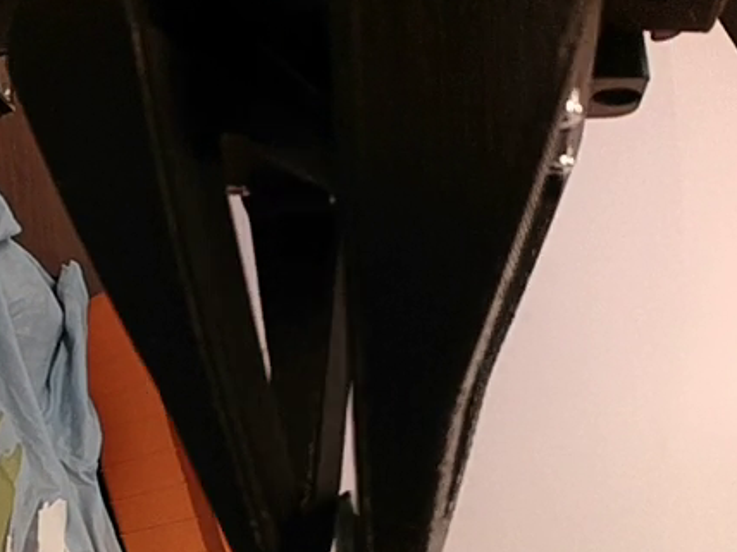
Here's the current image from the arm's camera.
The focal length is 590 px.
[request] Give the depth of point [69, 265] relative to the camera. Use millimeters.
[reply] 416 millimeters
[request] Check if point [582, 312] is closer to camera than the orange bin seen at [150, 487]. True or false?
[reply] false
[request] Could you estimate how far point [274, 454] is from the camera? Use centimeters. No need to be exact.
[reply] 7 centimeters
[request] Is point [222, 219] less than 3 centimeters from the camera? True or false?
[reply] false
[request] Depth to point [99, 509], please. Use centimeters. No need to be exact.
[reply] 35 centimeters
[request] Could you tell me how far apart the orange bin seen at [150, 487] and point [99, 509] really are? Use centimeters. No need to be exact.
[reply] 4 centimeters
